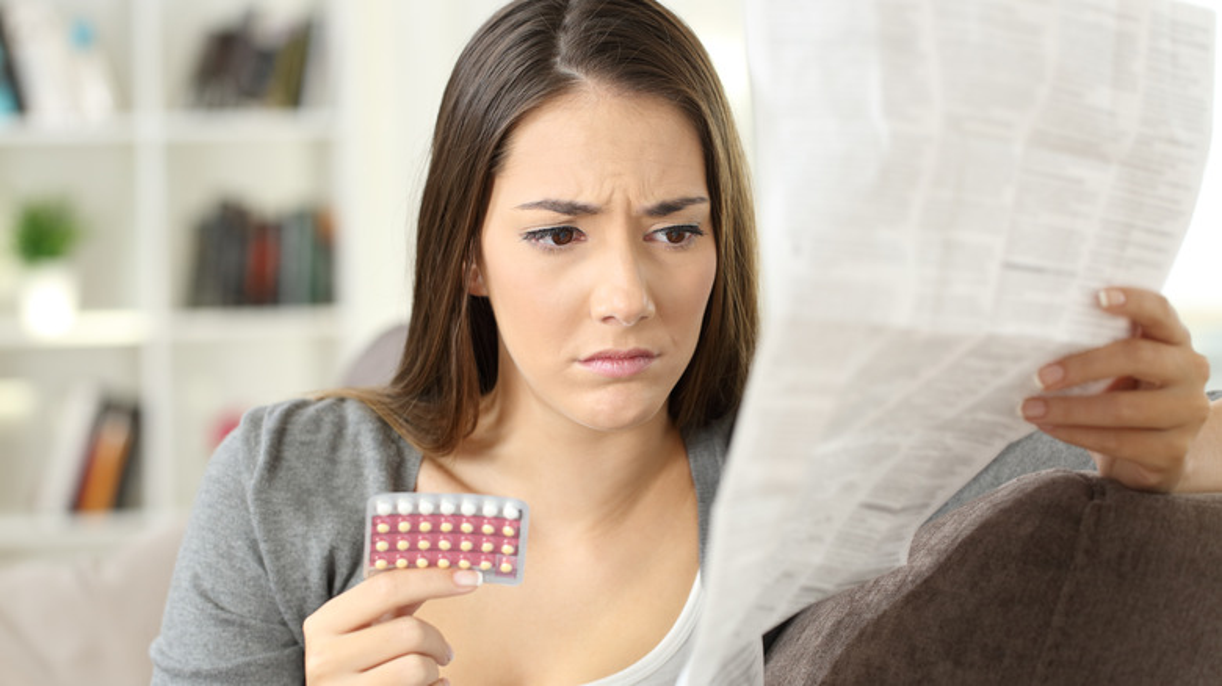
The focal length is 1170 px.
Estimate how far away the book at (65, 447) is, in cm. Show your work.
Opposite edges: (87, 381), (49, 514)
Physical size: about 35.4 cm
Apparent size = sqrt((87 - 49)^2 + (514 - 381)^2) = 138 px
Distance = focal length * physical size / apparent size = 1170 * 35.4 / 138 = 300.1 cm
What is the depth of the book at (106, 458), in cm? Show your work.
Opposite edges: (124, 402), (94, 513)
Physical size: about 29.6 cm
Apparent size = sqrt((124 - 94)^2 + (513 - 402)^2) = 115 px
Distance = focal length * physical size / apparent size = 1170 * 29.6 / 115 = 301.1 cm
